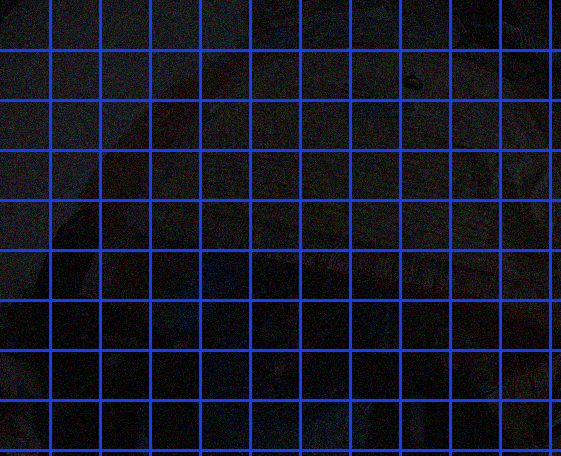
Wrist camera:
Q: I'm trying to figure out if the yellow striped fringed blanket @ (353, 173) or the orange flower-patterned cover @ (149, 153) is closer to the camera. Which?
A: yellow striped fringed blanket
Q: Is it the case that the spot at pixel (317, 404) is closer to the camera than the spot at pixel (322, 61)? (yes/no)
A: Yes
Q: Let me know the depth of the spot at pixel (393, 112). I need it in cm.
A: 25.1
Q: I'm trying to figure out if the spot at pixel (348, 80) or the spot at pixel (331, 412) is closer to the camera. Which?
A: spot at pixel (331, 412)
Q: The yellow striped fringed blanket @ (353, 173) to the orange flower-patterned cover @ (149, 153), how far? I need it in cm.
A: 44.0
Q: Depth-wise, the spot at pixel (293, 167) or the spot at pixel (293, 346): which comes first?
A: spot at pixel (293, 167)
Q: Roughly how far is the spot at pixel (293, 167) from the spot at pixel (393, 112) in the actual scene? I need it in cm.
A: 15.2
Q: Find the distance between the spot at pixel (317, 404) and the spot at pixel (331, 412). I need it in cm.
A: 4.4
